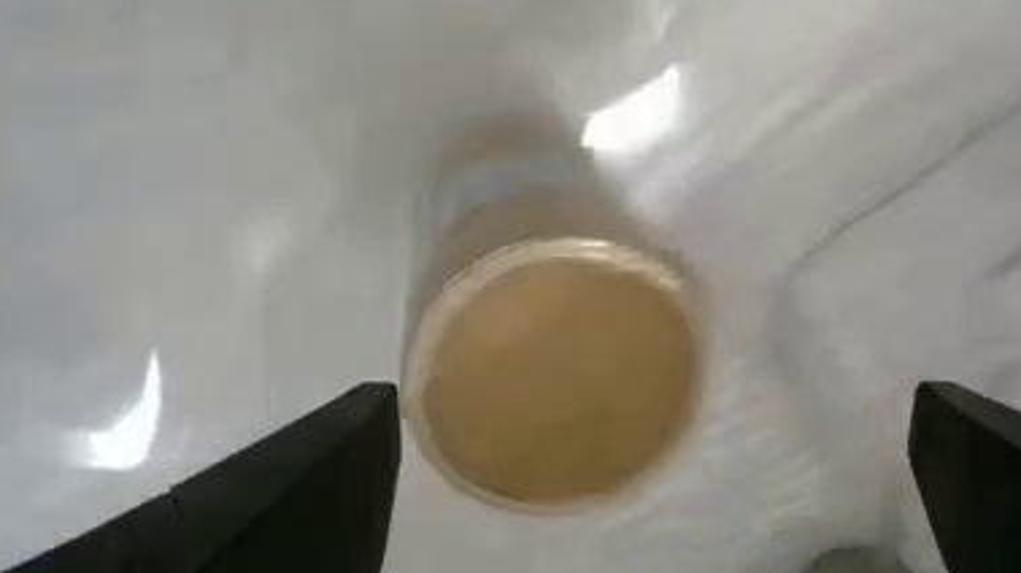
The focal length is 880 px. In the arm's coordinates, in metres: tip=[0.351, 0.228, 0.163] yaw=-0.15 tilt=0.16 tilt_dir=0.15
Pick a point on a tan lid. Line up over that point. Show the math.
Tan lid: pixel (552, 371)
Going straight down, the gripper lands at: (595, 290)
Error right in the image ~ -0.008 m
Error up in the image ~ -0.016 m
Image right, in the arm's axes = (cos(yaw), sin(yaw)) = (cos(-0.15), sin(-0.15)) = (0.989, -0.149)
Image up, in the arm's axes = (-sin(yaw), cos(yaw)) = (0.149, 0.989)
Move = error right * image right + error up * image up = -0.008 * (0.989, -0.149) + (-0.016) * (0.149, 0.989) = (-0.010, -0.015) m
New position = tip + move = (0.351, 0.228) + (-0.010, -0.015) = (0.341, 0.213) m
Distance to move = sqrt((-0.010)**2 + (-0.015)**2) = 0.018 m
Lined up before the move (within 0.02 m)? 0.018 < 0.02, so yes
